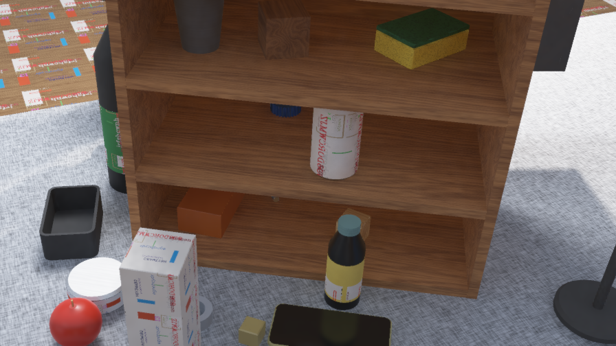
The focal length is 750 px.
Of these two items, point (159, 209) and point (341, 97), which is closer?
point (341, 97)

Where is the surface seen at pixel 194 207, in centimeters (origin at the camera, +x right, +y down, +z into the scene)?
(-16.9, 5.2, 112.1)

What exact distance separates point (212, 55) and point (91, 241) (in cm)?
33.0

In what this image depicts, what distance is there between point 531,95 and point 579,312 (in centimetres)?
65.3

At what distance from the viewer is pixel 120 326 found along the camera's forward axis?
1.002 meters

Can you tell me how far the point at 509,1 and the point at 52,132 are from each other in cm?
88.9

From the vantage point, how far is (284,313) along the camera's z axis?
1.024 metres

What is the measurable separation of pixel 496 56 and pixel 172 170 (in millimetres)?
469

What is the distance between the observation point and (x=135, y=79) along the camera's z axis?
935 millimetres

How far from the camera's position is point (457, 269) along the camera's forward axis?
1104 millimetres

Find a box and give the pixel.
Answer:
(207, 211)

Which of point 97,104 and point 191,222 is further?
point 97,104

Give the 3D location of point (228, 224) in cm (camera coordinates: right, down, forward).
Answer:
(-12.2, 8.0, 116.0)

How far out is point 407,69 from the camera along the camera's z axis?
0.991m

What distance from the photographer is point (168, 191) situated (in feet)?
3.969

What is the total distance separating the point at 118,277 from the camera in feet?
3.369

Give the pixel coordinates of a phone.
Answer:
(326,327)

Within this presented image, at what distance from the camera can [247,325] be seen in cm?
97.9

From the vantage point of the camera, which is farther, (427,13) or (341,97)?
(427,13)

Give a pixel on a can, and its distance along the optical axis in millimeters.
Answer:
[335,143], 986 millimeters

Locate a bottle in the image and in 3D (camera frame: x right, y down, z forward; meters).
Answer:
(345, 264), at (0.050, 0.121, 0.997)
